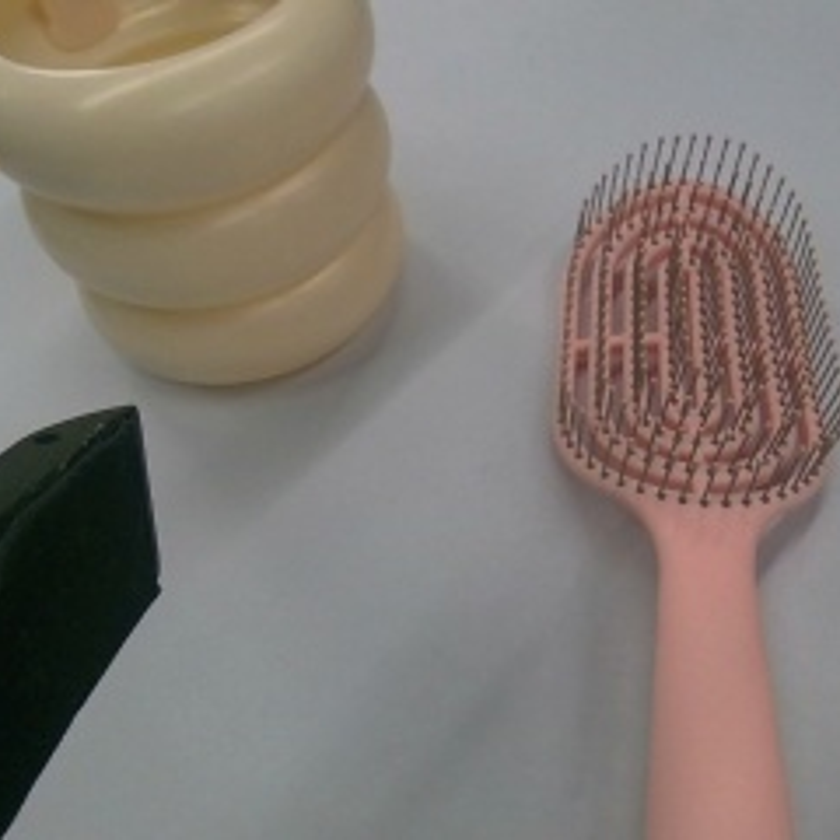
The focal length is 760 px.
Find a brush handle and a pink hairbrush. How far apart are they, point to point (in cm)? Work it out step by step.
Brush handle: pixel (719, 796), depth ≈ 13.6 cm
Pink hairbrush: pixel (705, 414), depth ≈ 19.3 cm
Gap across the image ≈ 7.1 cm
Depth gap = 19.3 − 13.6 = 5.7 cm
Distance = √(gap across the image² + depth gap²) = √(7.1² + 5.7²) = 9.1 cm
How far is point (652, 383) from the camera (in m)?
0.21
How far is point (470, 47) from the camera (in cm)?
33.8
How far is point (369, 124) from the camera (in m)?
0.21
